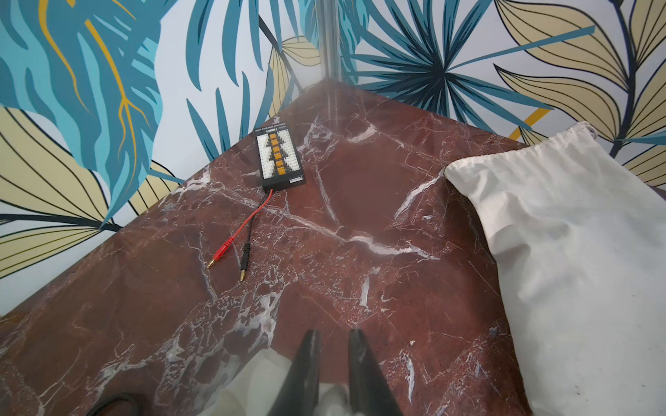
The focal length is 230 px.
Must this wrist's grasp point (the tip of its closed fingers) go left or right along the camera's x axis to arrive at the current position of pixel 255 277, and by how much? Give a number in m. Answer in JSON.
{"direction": "left", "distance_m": 0.098}

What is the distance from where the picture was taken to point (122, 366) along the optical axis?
0.250 meters

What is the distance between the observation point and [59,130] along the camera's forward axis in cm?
27.4

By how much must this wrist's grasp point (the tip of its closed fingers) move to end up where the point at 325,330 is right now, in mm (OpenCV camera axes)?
(-8, 78, 163)

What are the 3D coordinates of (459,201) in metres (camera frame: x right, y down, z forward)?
(0.188, -0.007, 0.345)

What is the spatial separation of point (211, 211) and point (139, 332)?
0.162 meters

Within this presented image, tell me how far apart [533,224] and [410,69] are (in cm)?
40.4

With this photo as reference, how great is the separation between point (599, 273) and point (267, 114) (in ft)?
1.780

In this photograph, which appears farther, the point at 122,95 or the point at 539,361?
the point at 122,95

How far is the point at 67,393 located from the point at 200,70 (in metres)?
0.411

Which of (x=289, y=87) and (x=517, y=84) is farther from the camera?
(x=289, y=87)

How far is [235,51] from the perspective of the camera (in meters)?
0.406

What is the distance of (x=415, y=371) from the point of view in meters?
0.233

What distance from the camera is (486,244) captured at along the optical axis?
0.304 m

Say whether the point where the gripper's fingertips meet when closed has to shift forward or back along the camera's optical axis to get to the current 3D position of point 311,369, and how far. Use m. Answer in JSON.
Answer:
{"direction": "back", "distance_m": 0.024}

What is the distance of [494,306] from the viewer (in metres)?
0.262

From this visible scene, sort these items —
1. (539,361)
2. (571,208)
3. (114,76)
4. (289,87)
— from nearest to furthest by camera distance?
(539,361) < (571,208) < (114,76) < (289,87)

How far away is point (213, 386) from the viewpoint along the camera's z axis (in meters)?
0.235

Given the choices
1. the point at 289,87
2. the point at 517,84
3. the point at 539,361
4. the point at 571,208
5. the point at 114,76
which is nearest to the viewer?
the point at 539,361

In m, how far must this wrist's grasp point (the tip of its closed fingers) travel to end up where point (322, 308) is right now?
0.187

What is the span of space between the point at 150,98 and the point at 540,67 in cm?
60.4

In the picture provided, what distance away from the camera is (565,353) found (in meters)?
0.182

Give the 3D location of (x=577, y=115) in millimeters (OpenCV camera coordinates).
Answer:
(410, -144, 390)

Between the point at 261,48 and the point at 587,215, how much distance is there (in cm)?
52.5

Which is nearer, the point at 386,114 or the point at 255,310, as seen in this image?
the point at 255,310

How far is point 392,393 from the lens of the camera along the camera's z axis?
224mm

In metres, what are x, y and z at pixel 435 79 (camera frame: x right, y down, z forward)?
(0.215, -0.249, 0.486)
